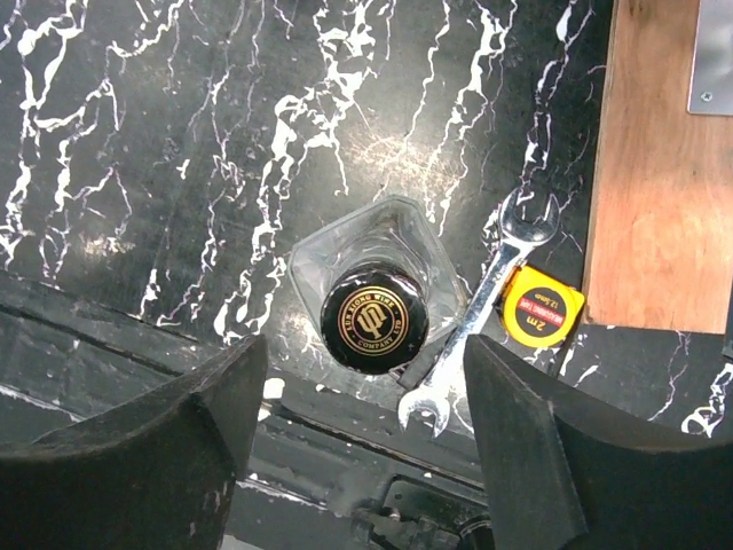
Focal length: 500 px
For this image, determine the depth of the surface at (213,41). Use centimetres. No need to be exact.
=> 40
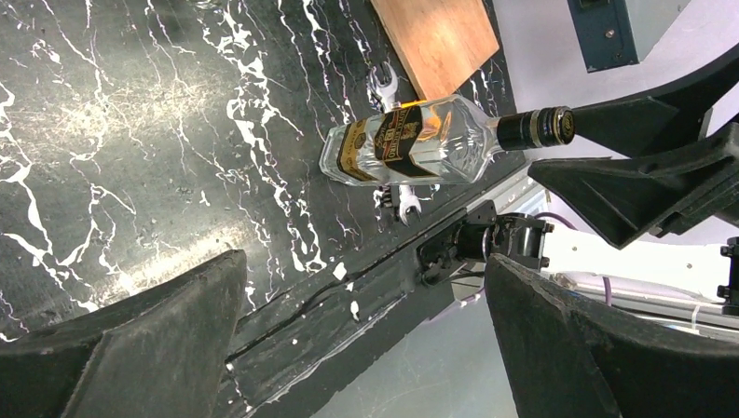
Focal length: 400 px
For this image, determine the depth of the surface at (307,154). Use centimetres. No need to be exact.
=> 47
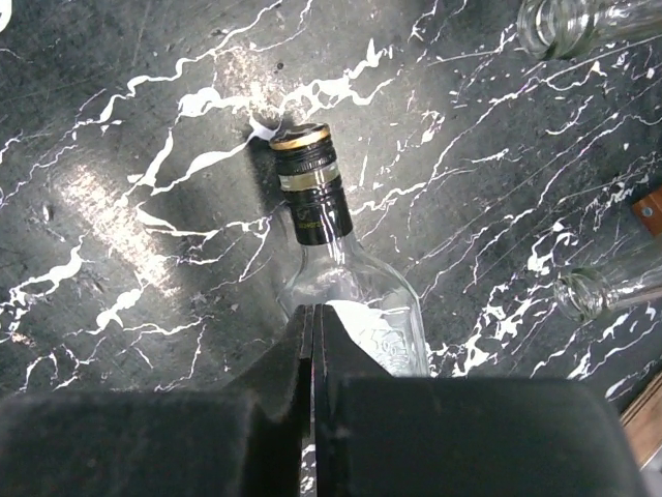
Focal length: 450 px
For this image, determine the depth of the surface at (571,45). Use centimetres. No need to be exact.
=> 18
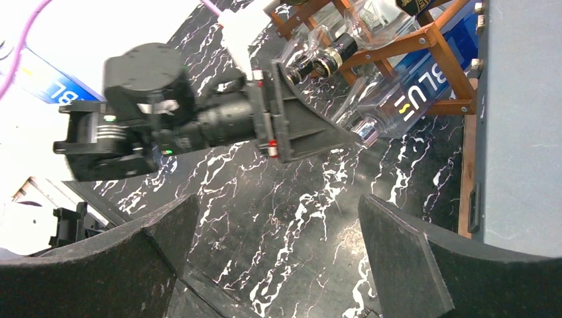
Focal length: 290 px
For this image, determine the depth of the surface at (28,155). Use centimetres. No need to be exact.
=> 26
